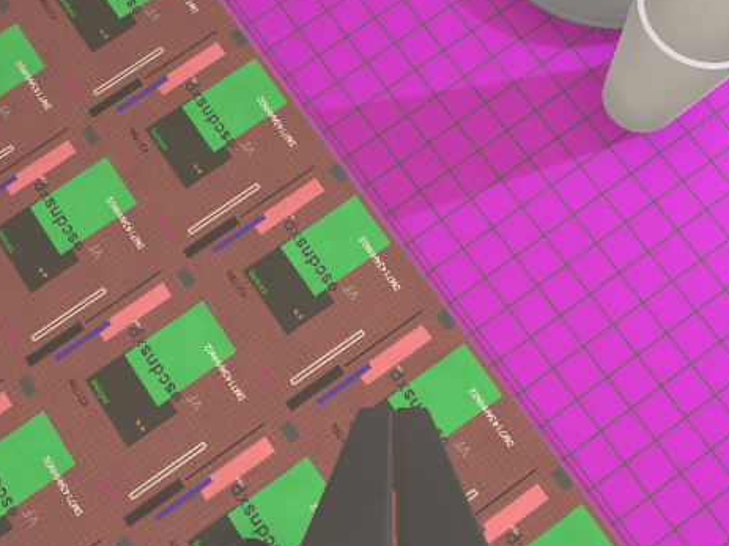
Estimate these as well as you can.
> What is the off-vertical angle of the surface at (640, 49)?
6°
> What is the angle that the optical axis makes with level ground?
78°
